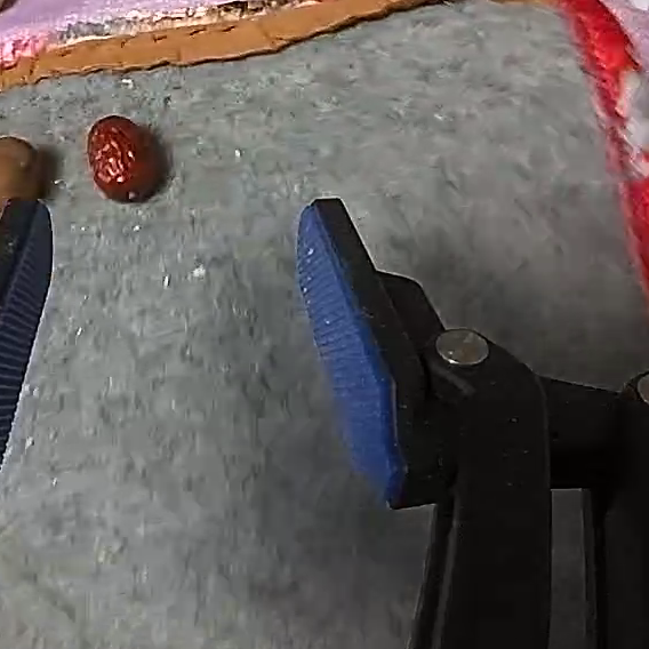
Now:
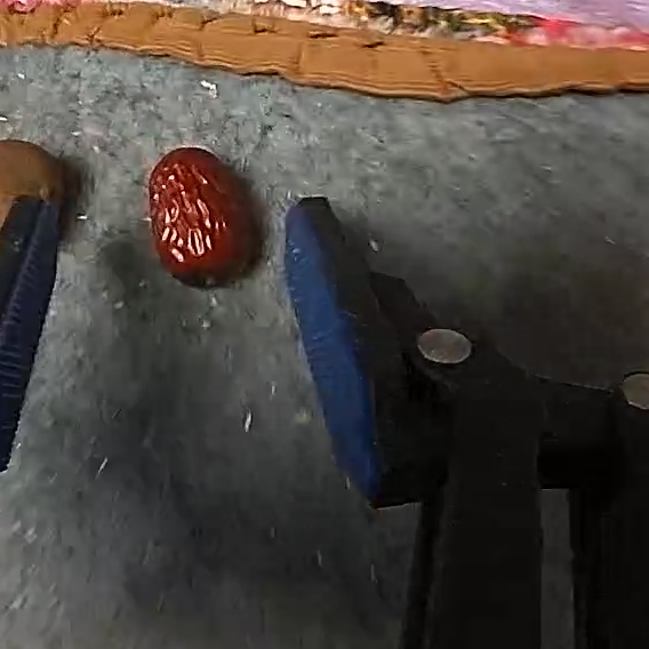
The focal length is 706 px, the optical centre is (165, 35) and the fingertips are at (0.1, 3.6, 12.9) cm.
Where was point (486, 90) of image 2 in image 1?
[298, 36]
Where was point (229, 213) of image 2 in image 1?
[137, 148]
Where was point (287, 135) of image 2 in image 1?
[179, 100]
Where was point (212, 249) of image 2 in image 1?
[124, 170]
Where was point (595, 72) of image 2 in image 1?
[370, 3]
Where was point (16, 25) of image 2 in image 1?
[6, 76]
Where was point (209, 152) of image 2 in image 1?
[129, 120]
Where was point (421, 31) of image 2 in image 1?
[259, 12]
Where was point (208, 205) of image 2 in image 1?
[118, 142]
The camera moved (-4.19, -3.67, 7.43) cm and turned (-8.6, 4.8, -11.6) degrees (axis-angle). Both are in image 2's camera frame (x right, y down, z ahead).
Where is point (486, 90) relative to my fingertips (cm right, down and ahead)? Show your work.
Match in image 1: (298, 36)
Lens distortion: too large to triangulate
Estimated depth ≈ 13.8 cm
Right of the camera ≈ 6.8 cm
Down from the camera ≈ 1.2 cm
From the fingertips = (right, down, depth) - fingertips = (6.8, 1.2, 13.8) - (0.1, 3.6, 12.9) = (6.7, -2.4, 0.9) cm
Would the fingertips close on that exact spot? no
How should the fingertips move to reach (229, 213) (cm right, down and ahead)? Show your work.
Match in image 1: (137, 148)
Lens distortion: small
Without the rotation = (137, 148) rotated by (8.6, -4.8, 11.6) degrees = (67, 28)
Shift in y = 28 - 213 = -185 px
Pixels from centre = 28 - 35 = -7 px
Depth = (focal length * move down - pixels from centre * move ahead) / shift = (706 * (-3.67) - (-7) * 7.43) / (-185) = (-2591.02 - (-52.01)) / (-185) = -2539.01 / (-185) = 13.7 cm
Right of the camera = (x - centre x) * depth / focal length = (229 - 165) * 13.7 / 706 = 1.2 cm
Down from the camera = (y - centre y) * depth / focal length = (213 - 35) * 13.7 / 706 = 3.5 cm
From the fingertips = (right, down, depth) - fingertips = (1.2, 3.5, 13.7) - (0.1, 3.6, 12.9) = (1.1, -0.1, 0.8) cm
Would the fingertips close on that exact spot? maybe
